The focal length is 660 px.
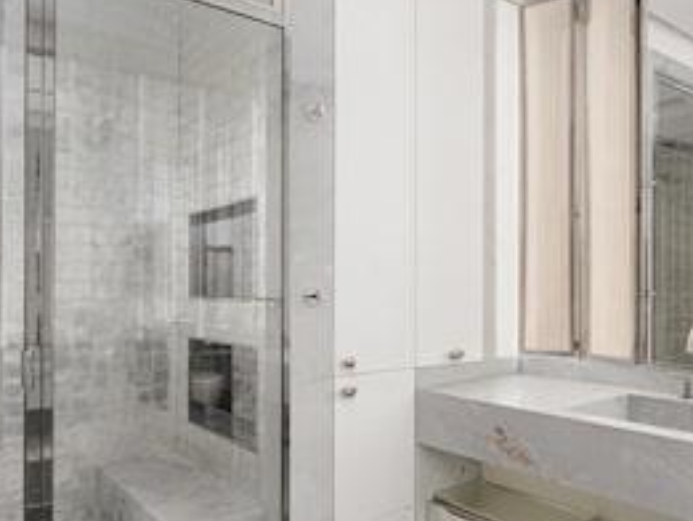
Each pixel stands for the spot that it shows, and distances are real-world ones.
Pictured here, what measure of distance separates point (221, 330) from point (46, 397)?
0.49 meters

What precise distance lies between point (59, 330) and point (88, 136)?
52 centimetres

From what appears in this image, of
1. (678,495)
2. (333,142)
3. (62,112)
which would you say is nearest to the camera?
(678,495)

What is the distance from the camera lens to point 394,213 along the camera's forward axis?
2.43m

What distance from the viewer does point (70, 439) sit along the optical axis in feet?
6.08

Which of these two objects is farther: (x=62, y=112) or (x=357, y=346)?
(x=357, y=346)

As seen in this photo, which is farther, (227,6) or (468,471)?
(468,471)

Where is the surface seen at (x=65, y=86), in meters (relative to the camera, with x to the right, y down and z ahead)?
(-0.71, -0.45, 1.86)

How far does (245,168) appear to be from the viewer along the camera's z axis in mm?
2139

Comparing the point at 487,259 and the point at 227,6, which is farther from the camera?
the point at 487,259

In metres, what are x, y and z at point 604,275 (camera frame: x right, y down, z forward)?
(1.04, 0.06, 2.51)

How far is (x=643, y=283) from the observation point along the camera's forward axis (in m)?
2.36

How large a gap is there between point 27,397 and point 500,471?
1.73 meters

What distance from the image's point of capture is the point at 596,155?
100 inches

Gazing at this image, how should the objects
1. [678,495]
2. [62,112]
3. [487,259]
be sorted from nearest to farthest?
1. [678,495]
2. [62,112]
3. [487,259]

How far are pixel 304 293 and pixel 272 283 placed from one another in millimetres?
111

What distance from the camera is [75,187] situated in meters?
1.86

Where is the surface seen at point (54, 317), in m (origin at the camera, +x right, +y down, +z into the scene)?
(-0.73, 0.15, 1.83)

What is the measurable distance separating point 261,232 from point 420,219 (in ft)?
2.13

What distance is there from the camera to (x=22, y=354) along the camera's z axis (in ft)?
5.90

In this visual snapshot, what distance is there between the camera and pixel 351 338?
2.31 metres

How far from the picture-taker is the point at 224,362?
2096 millimetres

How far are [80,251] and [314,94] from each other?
2.88 feet
